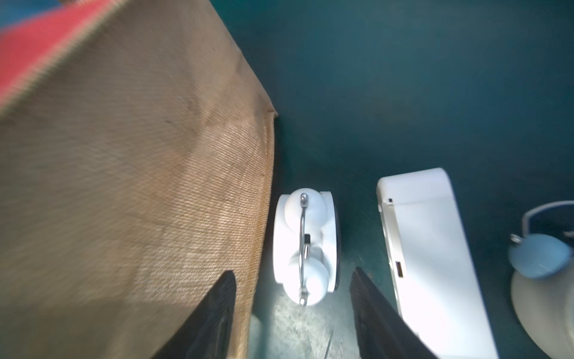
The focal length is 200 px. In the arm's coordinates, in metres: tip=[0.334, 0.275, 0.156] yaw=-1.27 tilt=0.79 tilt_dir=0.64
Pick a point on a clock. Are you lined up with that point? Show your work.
Clock: at (305, 245)
Going straight down, the gripper lands at: (306, 274)
Gap right in the image ≈ -0.001 m
Gap up in the image ≈ 0.017 m
Image right, in the arm's axes = (cos(yaw), sin(yaw)) = (cos(-1.27), sin(-1.27)) = (0.296, -0.955)
Image up, in the arm's axes = (-sin(yaw), cos(yaw)) = (0.955, 0.296)
Move = gap right × image right + gap up × image up = -0.001 × (0.296, -0.955) + 0.017 × (0.955, 0.296) = (0.016, 0.006) m
Goal = tip + move = (0.334, 0.275) + (0.016, 0.006) = (0.350, 0.281) m
Length of the move = √(0.016² + 0.006²) = 0.017 m
Lined up (within 0.02 m)? 0.017 < 0.02, so yes
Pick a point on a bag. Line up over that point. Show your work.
Bag: at (124, 155)
Going straight down, the gripper lands at: (306, 274)
Gap right in the image ≈ -0.075 m
Gap up in the image ≈ 0.059 m
Image right, in the arm's axes = (cos(yaw), sin(yaw)) = (cos(-1.27), sin(-1.27)) = (0.296, -0.955)
Image up, in the arm's axes = (-sin(yaw), cos(yaw)) = (0.955, 0.296)
Move = gap right × image right + gap up × image up = -0.075 × (0.296, -0.955) + 0.059 × (0.955, 0.296) = (0.034, 0.089) m
Goal = tip + move = (0.334, 0.275) + (0.034, 0.089) = (0.368, 0.364) m
Length of the move = √(0.034² + 0.089²) = 0.095 m
Lined up before moving (within 0.02 m)? 0.095 ≥ 0.02, so no
